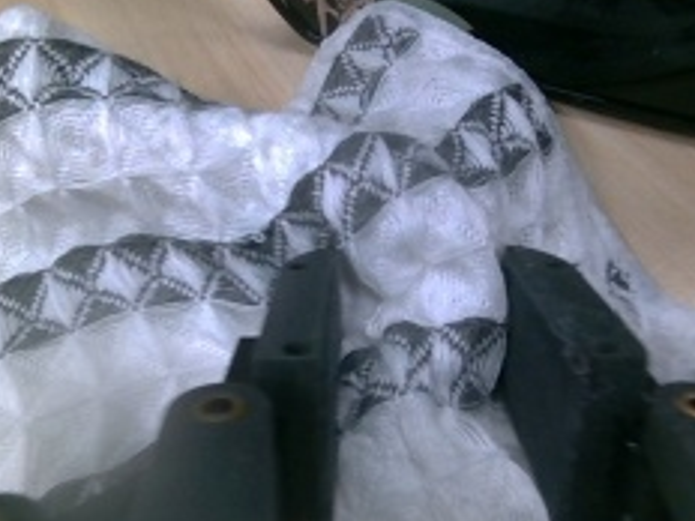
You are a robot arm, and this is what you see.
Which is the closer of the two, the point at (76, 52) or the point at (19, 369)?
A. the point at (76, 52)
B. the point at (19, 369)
B.

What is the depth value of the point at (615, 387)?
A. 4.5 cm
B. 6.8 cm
B.

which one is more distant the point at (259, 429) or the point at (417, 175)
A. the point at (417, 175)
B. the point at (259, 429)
A.

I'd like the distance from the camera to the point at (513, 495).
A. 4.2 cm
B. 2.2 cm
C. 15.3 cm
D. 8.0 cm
D.

